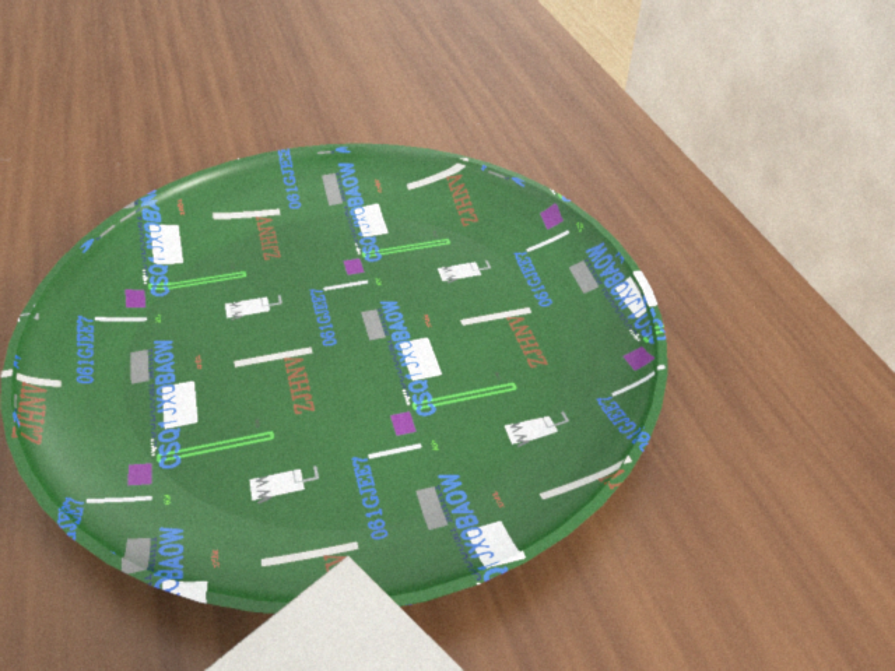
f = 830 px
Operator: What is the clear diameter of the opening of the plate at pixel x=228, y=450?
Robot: 23 cm
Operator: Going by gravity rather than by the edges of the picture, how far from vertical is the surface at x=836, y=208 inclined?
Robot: 0 degrees
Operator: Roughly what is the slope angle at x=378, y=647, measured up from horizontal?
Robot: 0 degrees
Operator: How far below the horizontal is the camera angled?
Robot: 45 degrees
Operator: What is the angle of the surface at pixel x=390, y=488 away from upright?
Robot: 90 degrees
